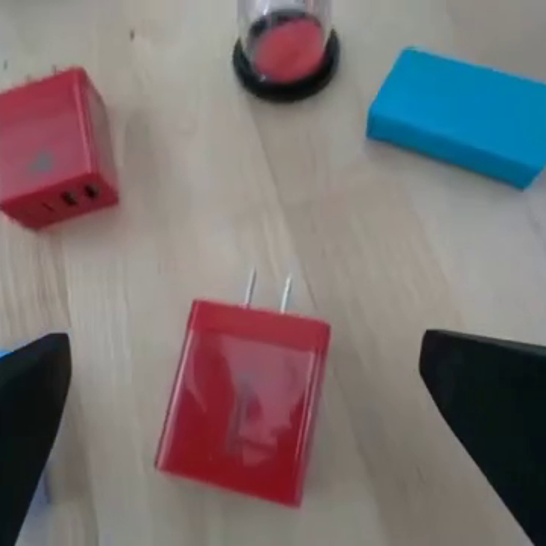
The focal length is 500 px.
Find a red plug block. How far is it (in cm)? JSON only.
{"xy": [47, 114], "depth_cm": 20.3}
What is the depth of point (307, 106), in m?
0.211
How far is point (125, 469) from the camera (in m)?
0.177
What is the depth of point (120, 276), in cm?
20.3
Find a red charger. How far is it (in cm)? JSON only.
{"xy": [235, 437], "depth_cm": 14.7}
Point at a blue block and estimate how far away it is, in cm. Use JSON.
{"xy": [475, 116], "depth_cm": 17.6}
